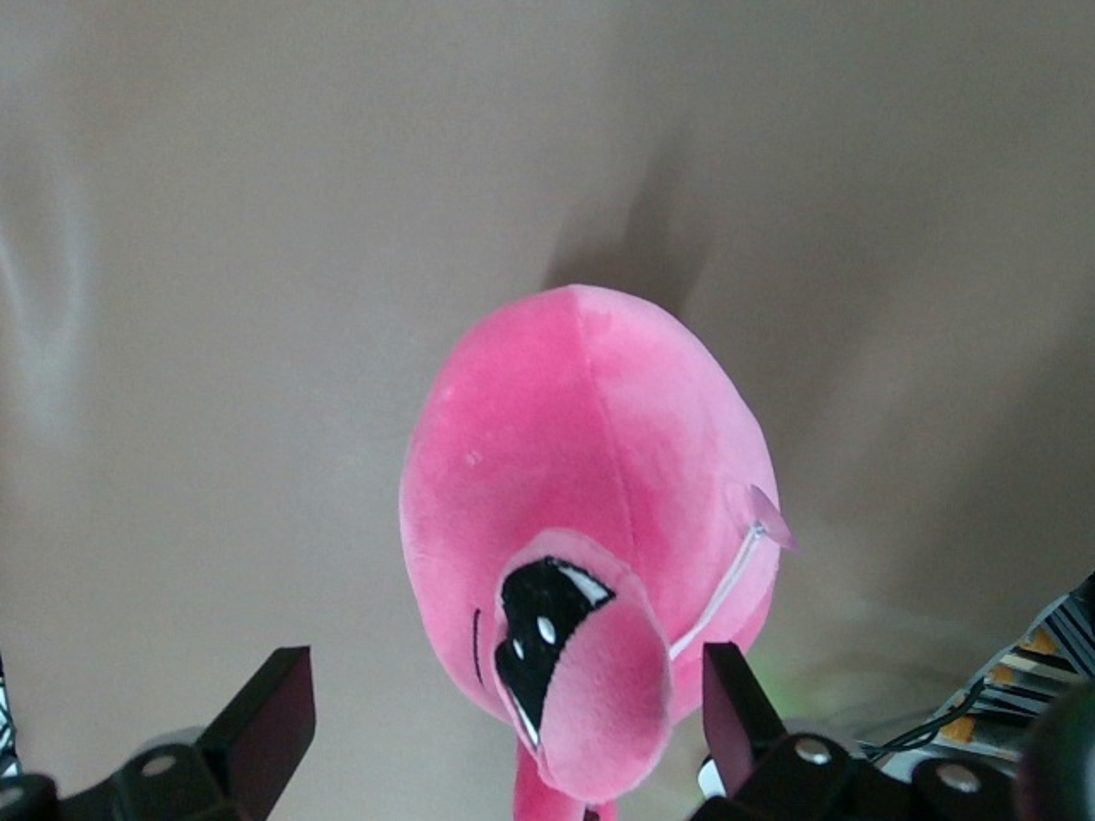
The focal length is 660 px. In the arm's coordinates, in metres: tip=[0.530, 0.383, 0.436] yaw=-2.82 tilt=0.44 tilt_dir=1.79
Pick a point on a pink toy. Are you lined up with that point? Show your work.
Pink toy: pixel (594, 531)
Where the gripper would land: (510, 627)
Offset right in the picture ≈ 0.022 m
Offset up in the picture ≈ 0.009 m
Picture right, in the arm's axes = (cos(yaw), sin(yaw)) = (cos(-2.82), sin(-2.82)) = (-0.949, -0.316)
Picture up, in the arm's axes = (-sin(yaw), cos(yaw)) = (0.316, -0.949)
Move = offset right × picture right + offset up × picture up = 0.022 × (-0.949, -0.316) + 0.009 × (0.316, -0.949) = (-0.018, -0.015) m
Target = tip + move = (0.530, 0.383) + (-0.018, -0.015) = (0.512, 0.368) m
Distance to move = √((-0.018)² + (-0.015)²) = 0.023 m
Lined up (within 0.02 m)? 0.023 ≥ 0.02, so no
